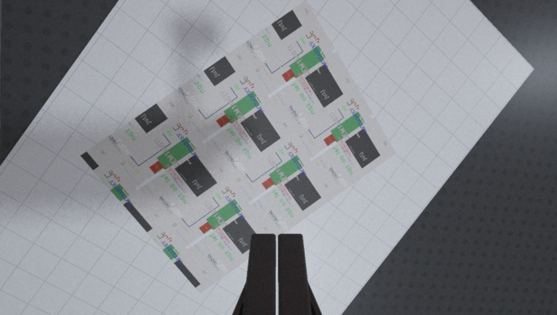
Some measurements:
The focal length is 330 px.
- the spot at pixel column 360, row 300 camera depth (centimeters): 44.0
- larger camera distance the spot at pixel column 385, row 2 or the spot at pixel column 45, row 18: spot at pixel column 385, row 2
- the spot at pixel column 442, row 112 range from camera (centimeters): 40.9
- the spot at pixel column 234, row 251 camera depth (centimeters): 39.6
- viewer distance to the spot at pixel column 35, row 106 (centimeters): 33.7
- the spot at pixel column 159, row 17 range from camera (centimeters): 33.9
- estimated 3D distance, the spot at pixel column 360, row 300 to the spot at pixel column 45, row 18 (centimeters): 48.9
